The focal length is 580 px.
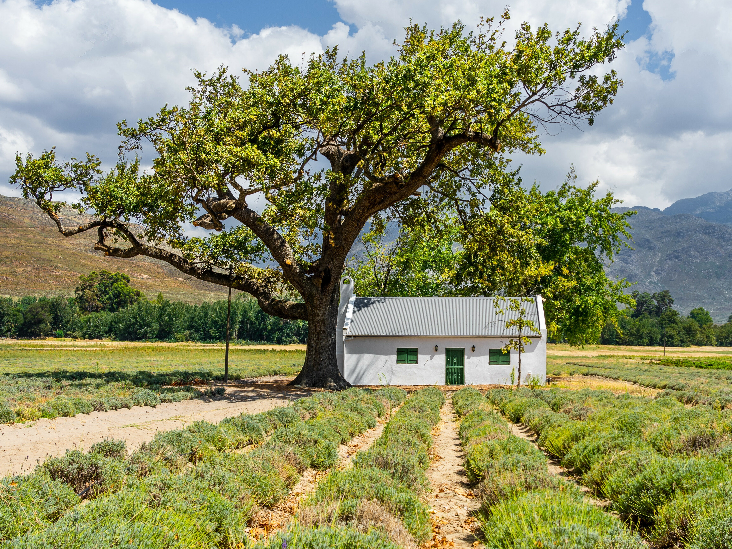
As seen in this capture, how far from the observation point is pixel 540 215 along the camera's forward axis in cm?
3275

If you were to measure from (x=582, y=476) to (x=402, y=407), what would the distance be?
9.20 metres

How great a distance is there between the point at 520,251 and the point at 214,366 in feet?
88.3

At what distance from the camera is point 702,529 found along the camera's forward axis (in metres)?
4.89

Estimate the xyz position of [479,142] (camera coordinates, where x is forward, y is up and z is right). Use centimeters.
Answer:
(2137, 493, 429)

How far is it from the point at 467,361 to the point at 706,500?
25235 millimetres

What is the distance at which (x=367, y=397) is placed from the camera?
1978 centimetres

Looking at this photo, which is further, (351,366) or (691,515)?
(351,366)

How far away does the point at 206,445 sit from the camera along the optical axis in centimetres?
1017

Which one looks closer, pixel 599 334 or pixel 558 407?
pixel 558 407

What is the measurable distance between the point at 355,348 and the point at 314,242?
299 inches

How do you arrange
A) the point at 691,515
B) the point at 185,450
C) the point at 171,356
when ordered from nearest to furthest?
the point at 691,515 → the point at 185,450 → the point at 171,356

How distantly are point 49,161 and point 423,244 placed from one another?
77.0 feet

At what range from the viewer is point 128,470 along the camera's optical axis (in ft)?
26.5

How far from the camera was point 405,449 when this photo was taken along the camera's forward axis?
9684mm

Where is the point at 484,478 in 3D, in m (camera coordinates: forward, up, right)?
(8.41, -3.00, 1.77)

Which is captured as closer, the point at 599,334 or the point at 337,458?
the point at 337,458

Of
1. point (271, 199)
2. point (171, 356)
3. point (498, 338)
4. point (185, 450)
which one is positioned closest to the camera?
point (185, 450)

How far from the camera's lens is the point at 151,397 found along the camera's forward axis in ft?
63.1

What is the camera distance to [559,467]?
1012 cm

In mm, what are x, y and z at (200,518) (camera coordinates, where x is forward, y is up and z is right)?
(5769, -2351, -1569)

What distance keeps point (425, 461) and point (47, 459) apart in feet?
18.1

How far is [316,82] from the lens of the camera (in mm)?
21265
